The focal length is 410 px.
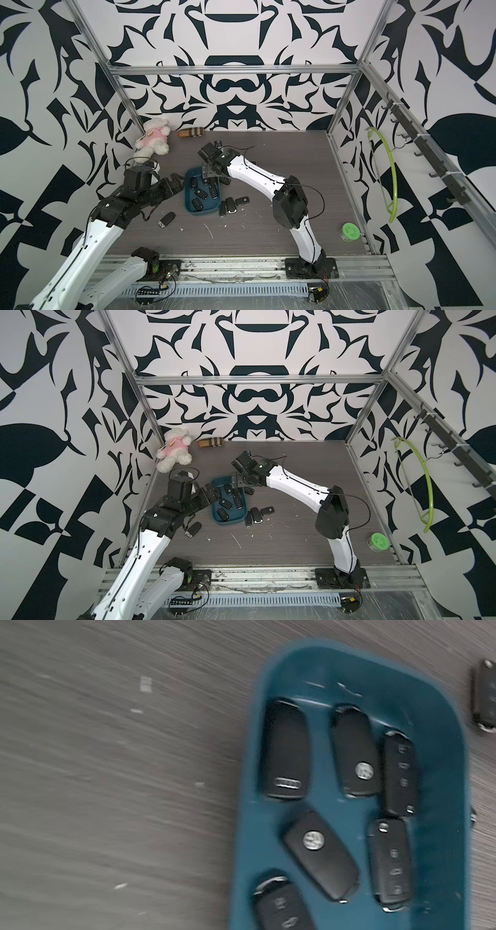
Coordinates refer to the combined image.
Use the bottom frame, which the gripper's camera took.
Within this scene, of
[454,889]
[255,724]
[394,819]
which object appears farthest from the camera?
[394,819]

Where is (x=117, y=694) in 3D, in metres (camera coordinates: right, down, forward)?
(-0.074, -0.045, 0.306)

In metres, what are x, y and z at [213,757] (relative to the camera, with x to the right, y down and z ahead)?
(-0.020, -0.010, 0.311)

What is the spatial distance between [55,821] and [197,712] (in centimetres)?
10.3

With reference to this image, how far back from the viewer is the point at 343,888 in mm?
290

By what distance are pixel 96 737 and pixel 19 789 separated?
0.046 meters

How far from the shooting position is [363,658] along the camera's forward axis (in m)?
0.282

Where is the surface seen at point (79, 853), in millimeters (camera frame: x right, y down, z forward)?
(-90, 44, 282)

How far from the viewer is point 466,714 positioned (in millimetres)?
379

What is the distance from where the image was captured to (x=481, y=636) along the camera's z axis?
0.408 metres

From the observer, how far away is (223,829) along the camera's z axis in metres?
0.302

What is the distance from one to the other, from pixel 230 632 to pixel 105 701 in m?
0.095

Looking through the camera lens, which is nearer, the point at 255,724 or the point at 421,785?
the point at 255,724

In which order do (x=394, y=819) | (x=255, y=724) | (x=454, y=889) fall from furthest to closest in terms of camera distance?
(x=394, y=819) > (x=454, y=889) > (x=255, y=724)

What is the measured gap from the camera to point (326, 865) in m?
0.291

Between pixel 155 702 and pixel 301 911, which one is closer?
pixel 301 911

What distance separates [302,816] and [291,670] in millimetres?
94

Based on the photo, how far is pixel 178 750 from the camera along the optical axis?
30.7cm

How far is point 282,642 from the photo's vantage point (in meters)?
0.343

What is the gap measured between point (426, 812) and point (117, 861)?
0.218 meters

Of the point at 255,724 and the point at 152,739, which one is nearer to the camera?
the point at 255,724

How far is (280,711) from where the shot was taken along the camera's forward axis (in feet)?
1.006

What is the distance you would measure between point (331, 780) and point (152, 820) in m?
0.126
